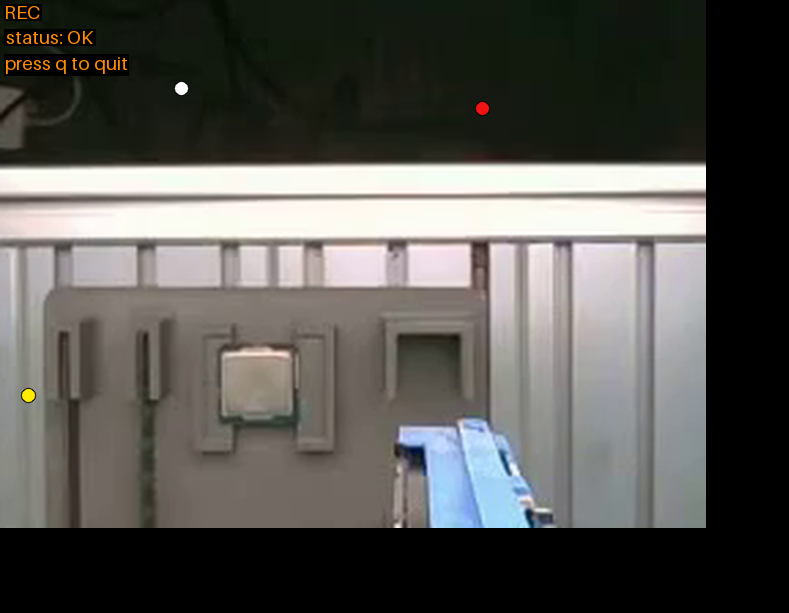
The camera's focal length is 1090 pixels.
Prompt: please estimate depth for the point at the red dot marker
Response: 136 centimetres

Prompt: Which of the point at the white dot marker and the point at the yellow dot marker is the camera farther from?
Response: The point at the white dot marker

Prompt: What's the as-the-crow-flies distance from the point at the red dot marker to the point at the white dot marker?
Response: 38 centimetres

